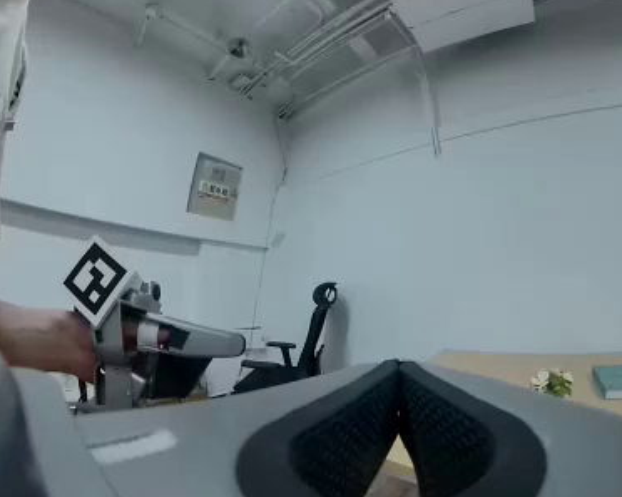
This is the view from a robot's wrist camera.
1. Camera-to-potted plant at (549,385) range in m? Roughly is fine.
Around 0.4 meters
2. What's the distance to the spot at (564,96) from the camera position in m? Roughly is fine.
Around 0.8 meters
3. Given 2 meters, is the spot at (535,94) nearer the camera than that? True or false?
True
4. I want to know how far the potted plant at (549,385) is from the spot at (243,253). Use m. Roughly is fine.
Around 2.4 meters
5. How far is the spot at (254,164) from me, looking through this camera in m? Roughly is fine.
Around 2.5 meters
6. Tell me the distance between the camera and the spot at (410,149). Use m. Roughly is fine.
Around 1.6 meters
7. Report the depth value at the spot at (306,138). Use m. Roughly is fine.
Around 2.5 meters
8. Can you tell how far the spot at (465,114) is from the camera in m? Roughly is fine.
Around 1.3 meters
